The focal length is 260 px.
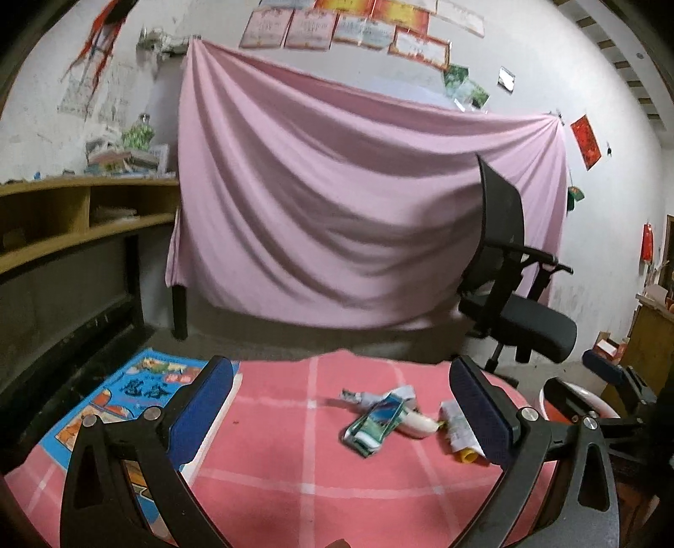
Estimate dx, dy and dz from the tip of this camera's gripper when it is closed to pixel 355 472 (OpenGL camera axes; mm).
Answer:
(14, -114, -35)

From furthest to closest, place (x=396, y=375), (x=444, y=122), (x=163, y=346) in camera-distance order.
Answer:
(x=163, y=346)
(x=444, y=122)
(x=396, y=375)

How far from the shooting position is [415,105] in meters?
0.808

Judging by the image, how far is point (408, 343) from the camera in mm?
1188

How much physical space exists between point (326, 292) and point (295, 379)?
0.717 metres

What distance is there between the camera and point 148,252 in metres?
0.952

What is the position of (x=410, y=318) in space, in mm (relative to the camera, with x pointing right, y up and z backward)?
(307, -143, -1067)

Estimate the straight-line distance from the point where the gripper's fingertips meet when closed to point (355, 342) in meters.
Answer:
1.057

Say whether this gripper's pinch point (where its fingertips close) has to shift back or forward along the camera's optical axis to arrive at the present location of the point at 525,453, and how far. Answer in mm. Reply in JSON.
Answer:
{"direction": "back", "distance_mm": 86}

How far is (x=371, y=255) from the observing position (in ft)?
3.196

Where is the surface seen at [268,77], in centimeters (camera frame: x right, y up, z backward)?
(-26.6, 78.6, -72.1)

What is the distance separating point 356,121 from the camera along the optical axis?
0.822 meters

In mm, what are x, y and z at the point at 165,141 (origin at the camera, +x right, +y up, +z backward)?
(-719, 599, -776)

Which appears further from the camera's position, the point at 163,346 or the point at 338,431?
the point at 163,346

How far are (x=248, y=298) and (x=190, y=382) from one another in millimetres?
743

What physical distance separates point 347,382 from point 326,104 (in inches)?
36.95

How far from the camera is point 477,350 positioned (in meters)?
1.230

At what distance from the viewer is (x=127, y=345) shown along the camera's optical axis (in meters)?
0.878

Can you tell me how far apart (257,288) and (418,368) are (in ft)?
2.442

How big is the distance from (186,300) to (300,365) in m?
0.981

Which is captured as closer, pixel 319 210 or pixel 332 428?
pixel 332 428

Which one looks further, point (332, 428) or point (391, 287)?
point (391, 287)

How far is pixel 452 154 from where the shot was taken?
0.879 m

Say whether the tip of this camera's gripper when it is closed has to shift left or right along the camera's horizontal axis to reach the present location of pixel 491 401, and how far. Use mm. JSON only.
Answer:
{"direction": "right", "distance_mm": 52}

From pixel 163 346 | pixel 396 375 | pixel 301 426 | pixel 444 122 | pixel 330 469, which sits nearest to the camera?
pixel 330 469

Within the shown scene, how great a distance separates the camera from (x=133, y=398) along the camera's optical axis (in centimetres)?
16.9

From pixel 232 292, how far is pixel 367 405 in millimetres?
808
